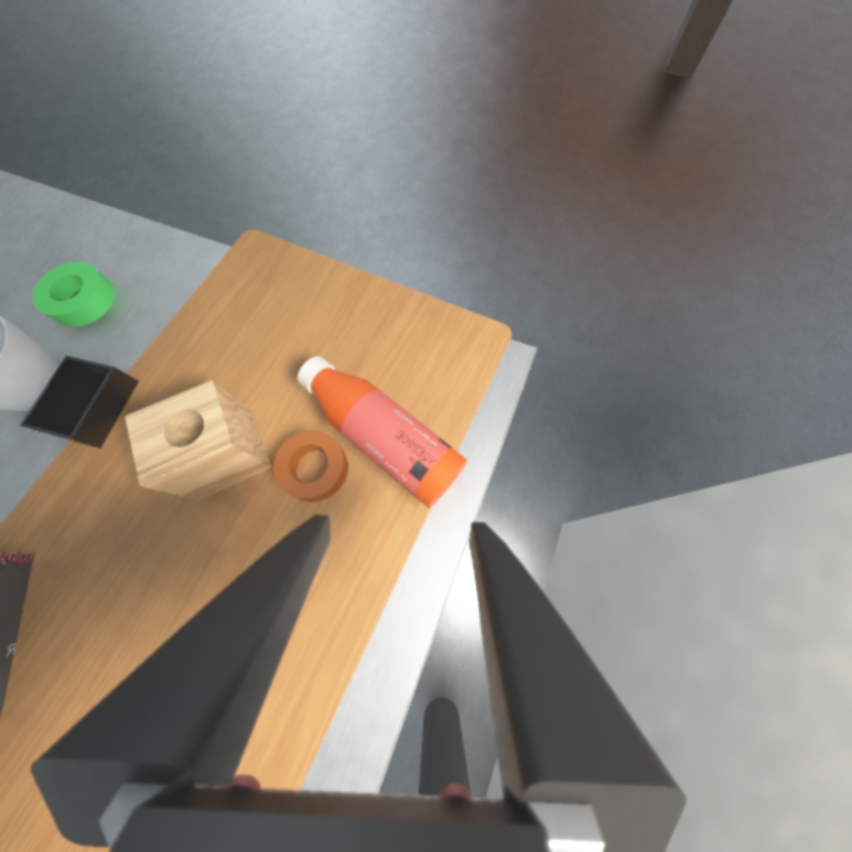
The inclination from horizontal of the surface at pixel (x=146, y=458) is 0 degrees.
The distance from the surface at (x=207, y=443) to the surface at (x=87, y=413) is 14.2 centimeters.
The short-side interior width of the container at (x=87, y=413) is 4.4 centimeters.
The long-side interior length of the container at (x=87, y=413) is 6.3 centimeters.
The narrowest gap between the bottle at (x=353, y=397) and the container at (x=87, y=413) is 16.3 centimeters.
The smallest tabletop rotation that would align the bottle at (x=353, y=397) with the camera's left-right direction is 40 degrees.
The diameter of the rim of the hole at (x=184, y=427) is 2.8 centimeters.
